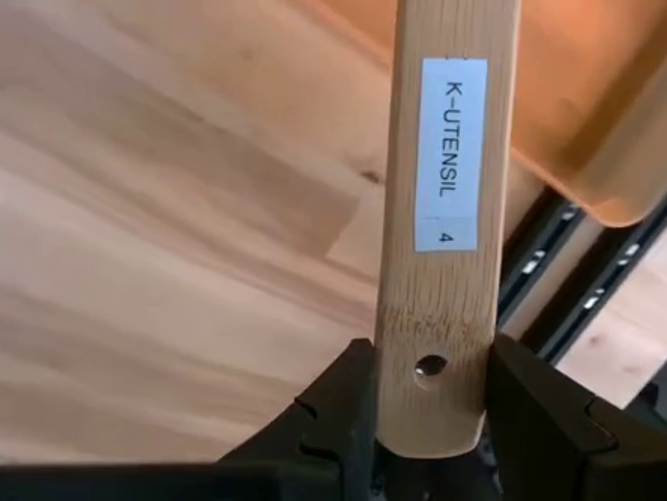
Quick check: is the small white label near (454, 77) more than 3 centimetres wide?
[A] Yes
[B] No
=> [B] No
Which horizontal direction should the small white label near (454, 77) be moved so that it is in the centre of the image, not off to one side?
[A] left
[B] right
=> [A] left
